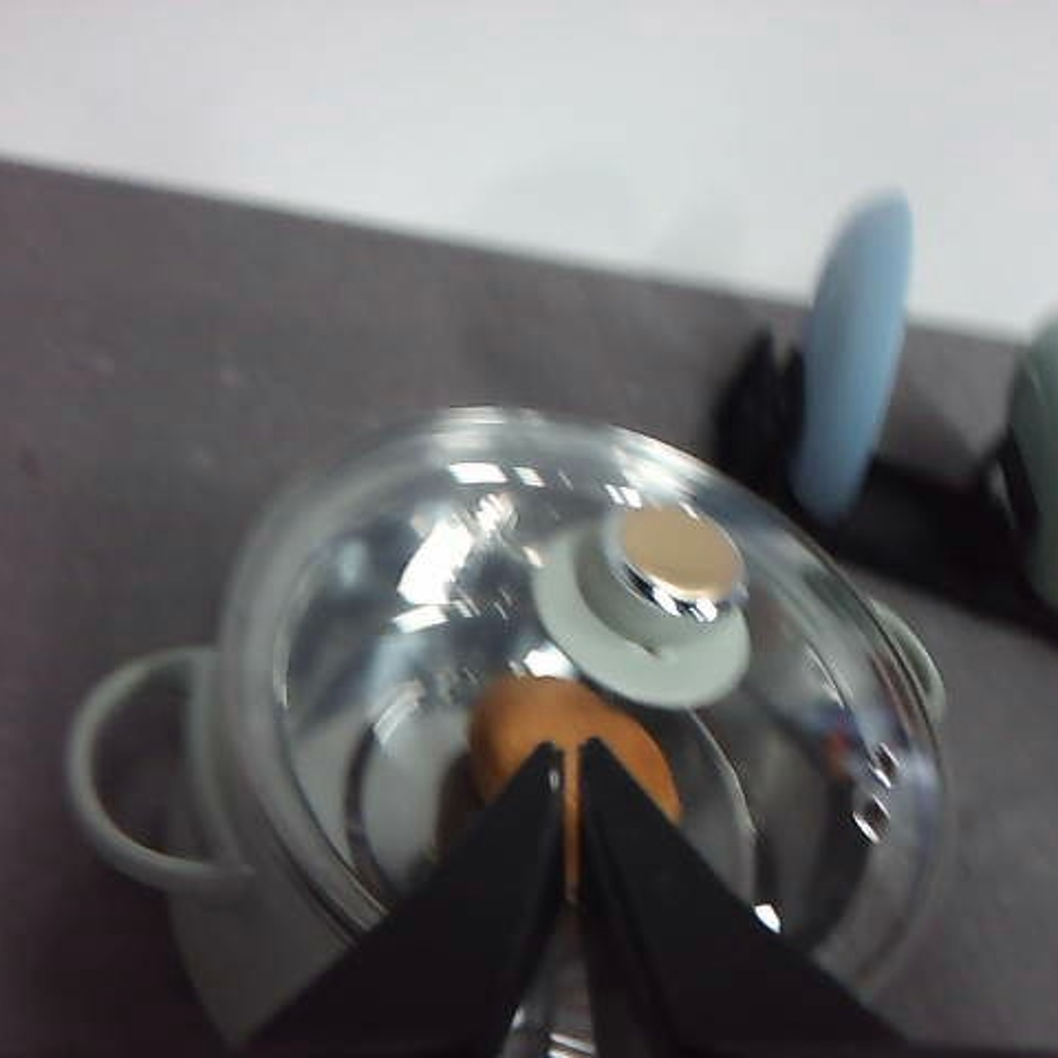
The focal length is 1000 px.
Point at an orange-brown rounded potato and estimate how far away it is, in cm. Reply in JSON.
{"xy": [523, 710], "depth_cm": 35.9}
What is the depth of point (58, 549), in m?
0.461
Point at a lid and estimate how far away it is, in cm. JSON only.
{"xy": [490, 541], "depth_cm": 41.2}
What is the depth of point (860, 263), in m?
0.531
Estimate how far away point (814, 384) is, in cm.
57.2
